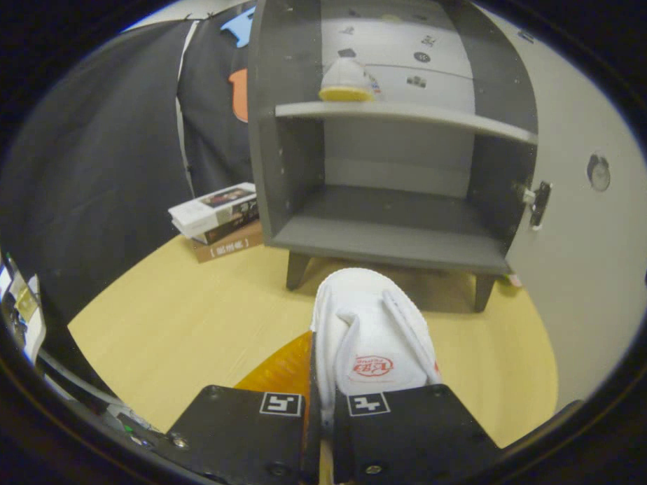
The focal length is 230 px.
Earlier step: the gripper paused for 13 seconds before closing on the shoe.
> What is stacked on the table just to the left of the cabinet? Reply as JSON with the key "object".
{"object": "books or boxes"}
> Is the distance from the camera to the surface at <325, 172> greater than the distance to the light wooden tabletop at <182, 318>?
yep
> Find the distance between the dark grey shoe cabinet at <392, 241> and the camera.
around 28.2 cm
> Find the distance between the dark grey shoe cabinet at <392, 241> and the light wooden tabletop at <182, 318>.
around 34.6 cm
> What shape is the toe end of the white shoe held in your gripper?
Rounded
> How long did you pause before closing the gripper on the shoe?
13 seconds
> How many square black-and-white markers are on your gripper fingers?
There are two square markers on the gripper fingers.
